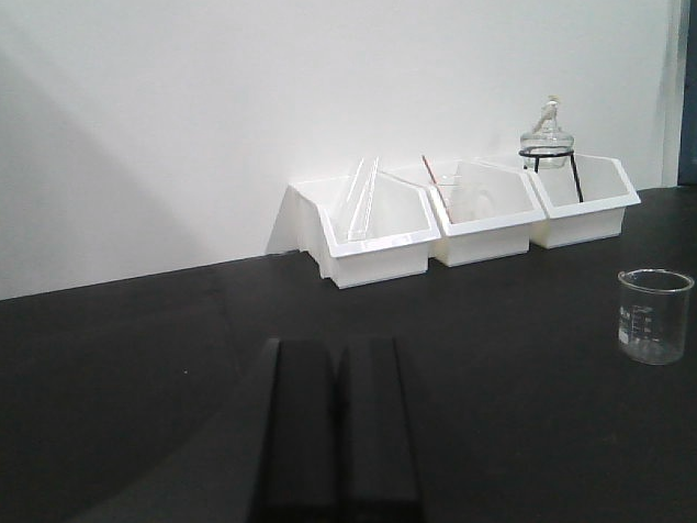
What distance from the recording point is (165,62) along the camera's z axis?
0.761 metres

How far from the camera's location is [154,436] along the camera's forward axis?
1.459 ft

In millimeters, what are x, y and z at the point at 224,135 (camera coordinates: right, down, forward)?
(-189, -192, 815)

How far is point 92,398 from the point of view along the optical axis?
0.508 metres

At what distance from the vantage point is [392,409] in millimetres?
91

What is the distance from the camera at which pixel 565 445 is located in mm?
398

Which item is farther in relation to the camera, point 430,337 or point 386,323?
point 386,323

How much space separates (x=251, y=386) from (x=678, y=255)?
0.783m

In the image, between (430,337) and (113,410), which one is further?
(430,337)

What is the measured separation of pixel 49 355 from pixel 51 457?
20.1 centimetres

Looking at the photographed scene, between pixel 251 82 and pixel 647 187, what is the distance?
0.809 meters

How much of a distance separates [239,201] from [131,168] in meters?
0.166

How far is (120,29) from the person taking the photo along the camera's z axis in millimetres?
731

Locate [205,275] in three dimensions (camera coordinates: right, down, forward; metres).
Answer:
(-0.213, 0.020, 0.806)

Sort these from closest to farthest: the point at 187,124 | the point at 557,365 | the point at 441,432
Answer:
the point at 441,432, the point at 557,365, the point at 187,124

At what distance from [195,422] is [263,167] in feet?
1.580

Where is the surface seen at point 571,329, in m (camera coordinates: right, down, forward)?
(0.226, 0.068, 0.564)

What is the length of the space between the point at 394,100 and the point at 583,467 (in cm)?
65.5

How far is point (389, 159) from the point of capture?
35.99 inches

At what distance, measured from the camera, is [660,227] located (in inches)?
33.57

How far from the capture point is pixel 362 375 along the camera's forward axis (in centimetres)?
10.0

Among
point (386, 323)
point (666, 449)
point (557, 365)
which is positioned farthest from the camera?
point (386, 323)

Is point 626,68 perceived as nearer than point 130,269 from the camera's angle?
No
